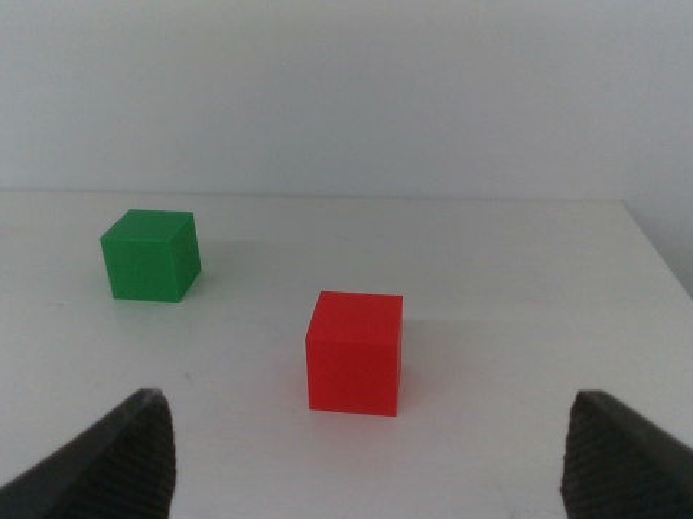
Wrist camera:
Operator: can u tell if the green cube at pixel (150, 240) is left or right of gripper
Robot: left
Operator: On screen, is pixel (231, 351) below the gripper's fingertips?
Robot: no
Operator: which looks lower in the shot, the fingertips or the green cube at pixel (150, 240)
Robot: the fingertips
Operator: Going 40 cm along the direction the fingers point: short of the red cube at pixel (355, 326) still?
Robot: no
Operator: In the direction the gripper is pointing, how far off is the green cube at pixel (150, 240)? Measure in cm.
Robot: around 33.2 cm
